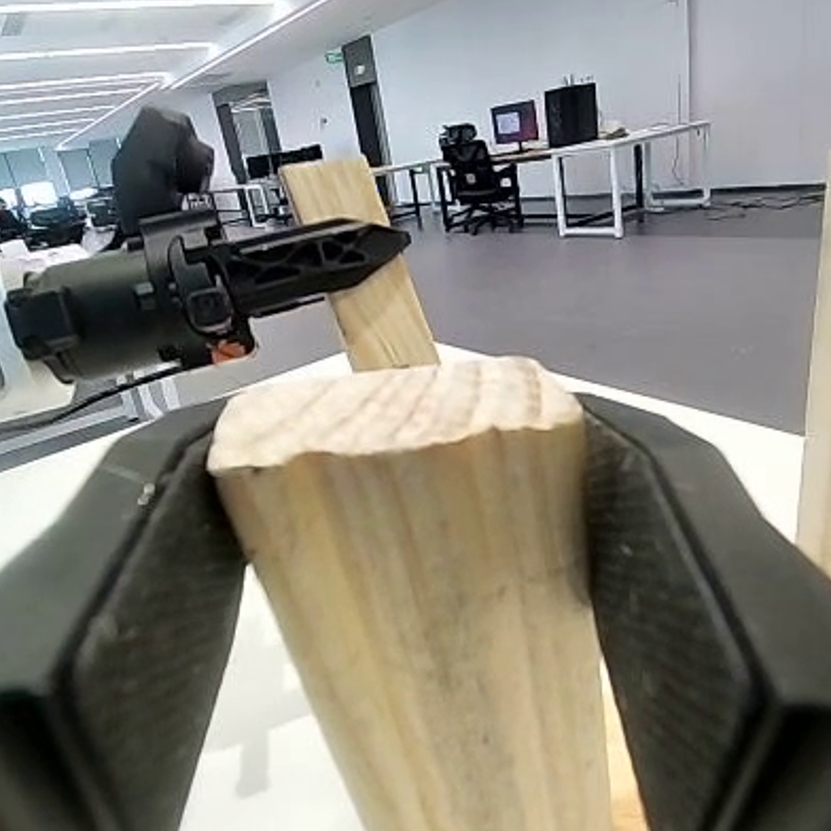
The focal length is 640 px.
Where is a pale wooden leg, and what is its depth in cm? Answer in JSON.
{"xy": [405, 503], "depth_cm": 7.9}
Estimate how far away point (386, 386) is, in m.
0.091
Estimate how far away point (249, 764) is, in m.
0.291
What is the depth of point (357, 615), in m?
0.084
